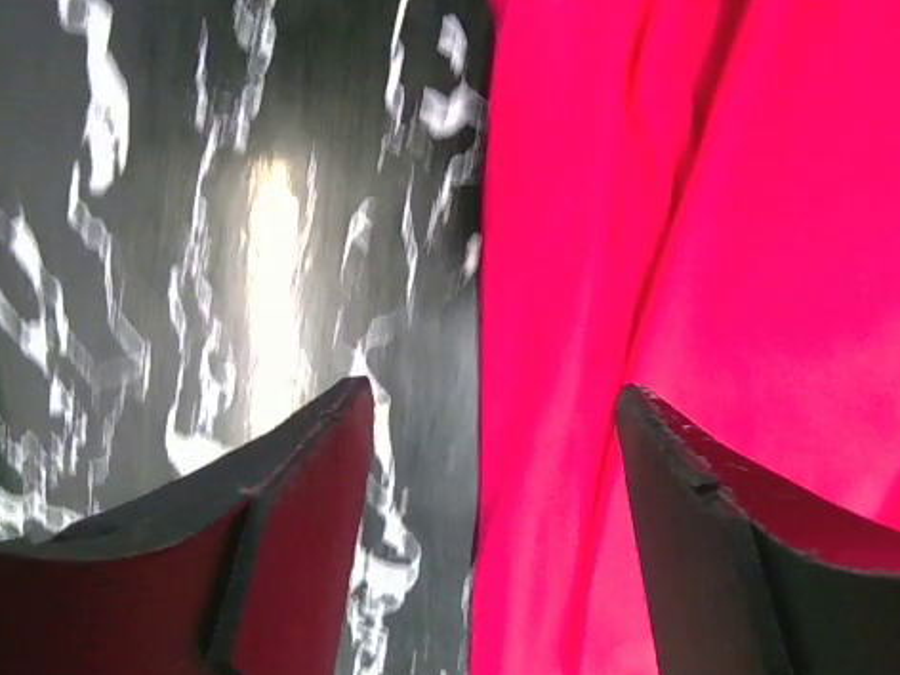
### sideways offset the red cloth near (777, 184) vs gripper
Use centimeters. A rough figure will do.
Probably 9 centimeters to the right.

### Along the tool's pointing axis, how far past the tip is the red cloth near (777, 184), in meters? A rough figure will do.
Roughly 0.10 meters.

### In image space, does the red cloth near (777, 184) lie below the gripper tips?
No.

